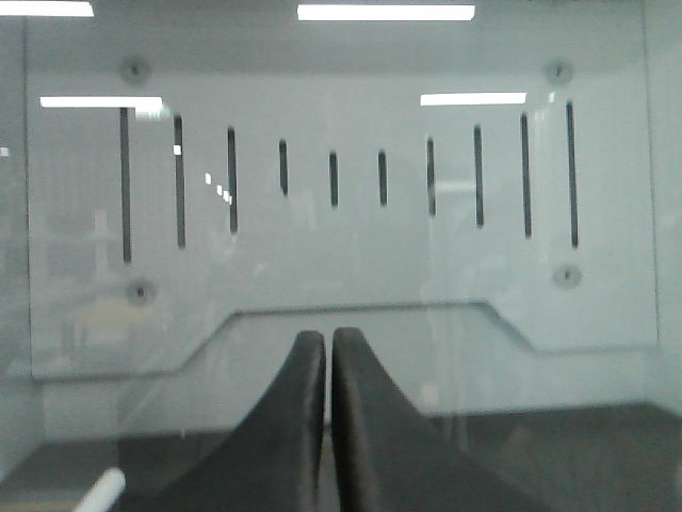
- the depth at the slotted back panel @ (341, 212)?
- 40.6 inches
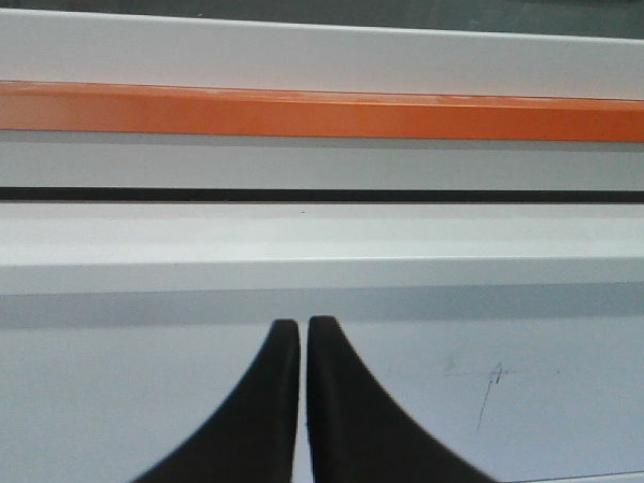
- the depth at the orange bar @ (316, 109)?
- 11.8 inches
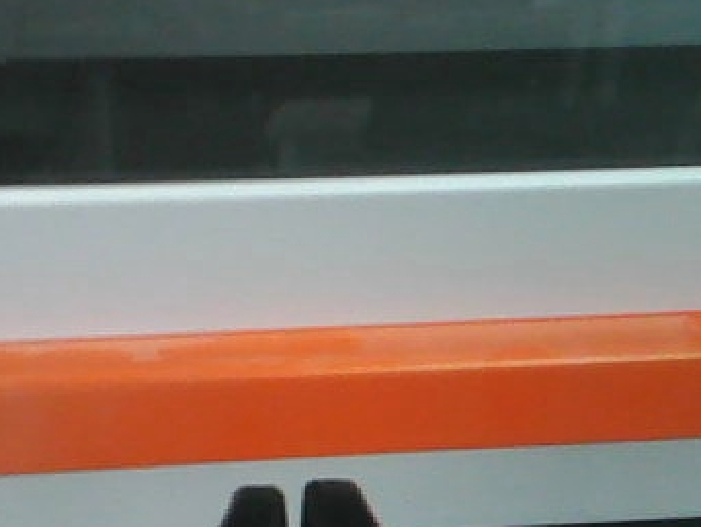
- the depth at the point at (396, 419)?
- 9.2 inches
